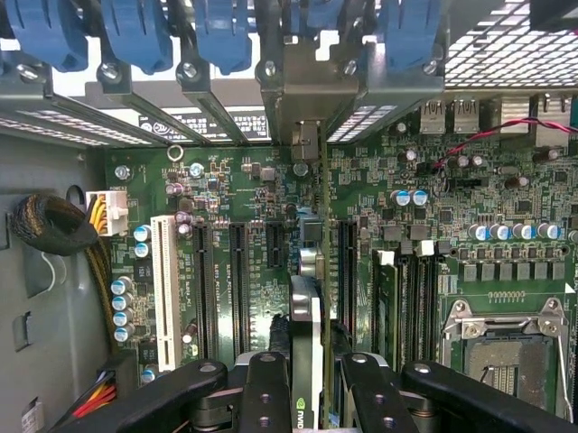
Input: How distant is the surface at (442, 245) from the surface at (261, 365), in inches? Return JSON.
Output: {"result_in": 5.0}
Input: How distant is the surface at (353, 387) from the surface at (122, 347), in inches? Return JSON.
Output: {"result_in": 6.4}
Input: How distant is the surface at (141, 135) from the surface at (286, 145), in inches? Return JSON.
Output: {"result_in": 3.0}
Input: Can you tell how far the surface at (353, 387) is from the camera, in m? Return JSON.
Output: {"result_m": 0.090}
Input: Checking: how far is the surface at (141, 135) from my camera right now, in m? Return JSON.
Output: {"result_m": 0.162}
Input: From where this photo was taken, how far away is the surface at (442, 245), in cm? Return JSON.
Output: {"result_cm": 18.7}
